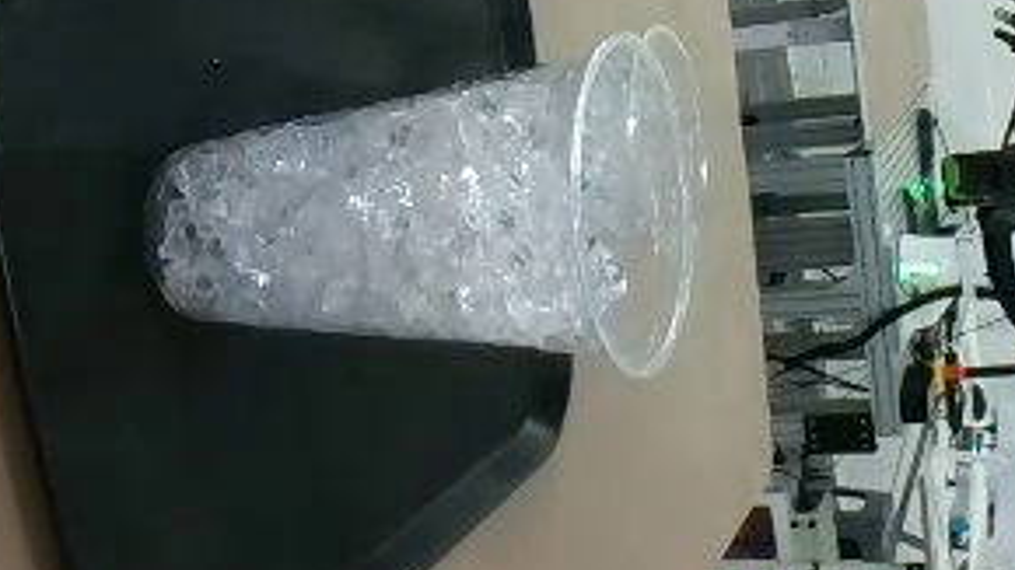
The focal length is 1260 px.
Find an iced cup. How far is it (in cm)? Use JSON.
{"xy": [428, 229], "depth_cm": 31.5}
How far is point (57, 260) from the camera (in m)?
0.324
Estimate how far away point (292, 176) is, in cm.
33.4
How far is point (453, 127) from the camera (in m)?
0.317
